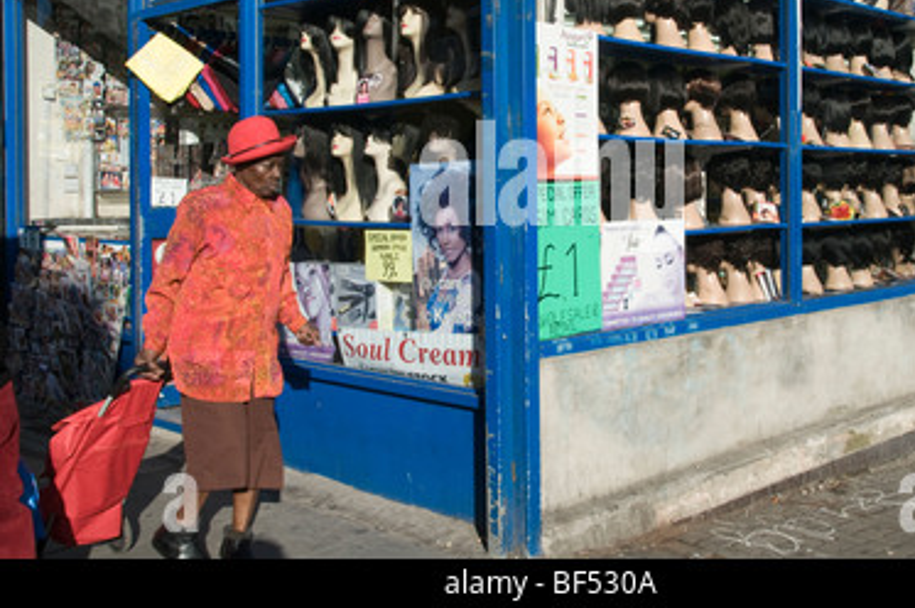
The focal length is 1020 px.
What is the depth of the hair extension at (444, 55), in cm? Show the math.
Opposite edges: (443, 27), (448, 92)
Physical size ≈ 31.9 cm
Size in pixels = √((448 − 443)² + (92 − 27)²) = 65 px
Distance from the camera = focal length × physical size ÷ size in pixels = 1020 × 31.9 ÷ 65 = 500.6 cm
